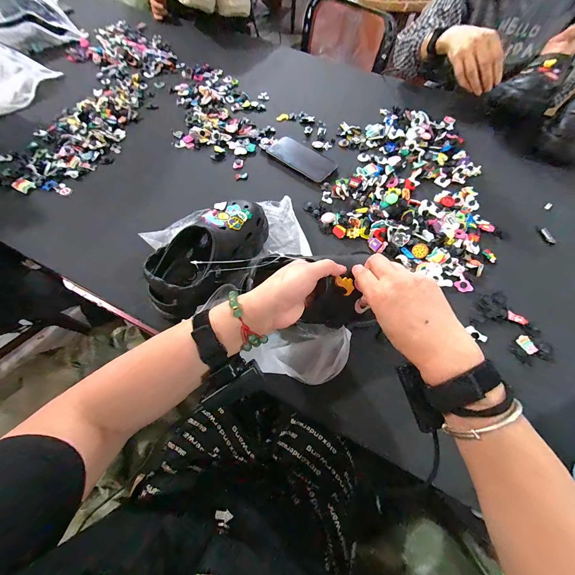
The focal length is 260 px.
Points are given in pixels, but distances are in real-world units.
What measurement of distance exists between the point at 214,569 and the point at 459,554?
0.47 metres

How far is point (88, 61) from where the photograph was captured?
0.80 m

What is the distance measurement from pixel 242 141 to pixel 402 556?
0.98m

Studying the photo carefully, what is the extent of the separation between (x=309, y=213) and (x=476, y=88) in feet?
1.41

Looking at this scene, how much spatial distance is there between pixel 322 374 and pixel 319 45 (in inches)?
105.79

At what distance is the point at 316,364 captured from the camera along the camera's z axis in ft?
1.25

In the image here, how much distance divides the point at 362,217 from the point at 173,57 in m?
0.81

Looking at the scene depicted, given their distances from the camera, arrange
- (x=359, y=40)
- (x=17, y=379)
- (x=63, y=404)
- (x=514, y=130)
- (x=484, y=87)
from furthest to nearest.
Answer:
(x=359, y=40), (x=17, y=379), (x=514, y=130), (x=484, y=87), (x=63, y=404)

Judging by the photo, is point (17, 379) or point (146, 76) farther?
point (17, 379)

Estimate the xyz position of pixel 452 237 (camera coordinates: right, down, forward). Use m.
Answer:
(0.308, -0.093, 0.485)

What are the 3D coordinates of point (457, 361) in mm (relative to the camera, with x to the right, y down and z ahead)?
(153, 67, 233)

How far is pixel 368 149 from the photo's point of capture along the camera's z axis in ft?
2.07

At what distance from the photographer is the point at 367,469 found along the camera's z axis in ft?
2.14

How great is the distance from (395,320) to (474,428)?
10.8 centimetres

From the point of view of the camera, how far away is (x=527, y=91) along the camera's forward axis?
0.61 m

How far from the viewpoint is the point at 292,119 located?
68.3 centimetres

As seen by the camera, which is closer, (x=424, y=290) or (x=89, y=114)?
(x=424, y=290)

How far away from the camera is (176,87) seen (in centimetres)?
71.9

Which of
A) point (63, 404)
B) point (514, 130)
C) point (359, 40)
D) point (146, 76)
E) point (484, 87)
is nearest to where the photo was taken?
point (63, 404)

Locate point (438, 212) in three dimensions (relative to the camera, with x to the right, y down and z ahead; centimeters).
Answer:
(30.2, -15.1, 52.0)

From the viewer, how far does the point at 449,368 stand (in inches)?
9.21

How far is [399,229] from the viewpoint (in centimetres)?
50.1

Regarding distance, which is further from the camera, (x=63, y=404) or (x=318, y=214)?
(x=318, y=214)
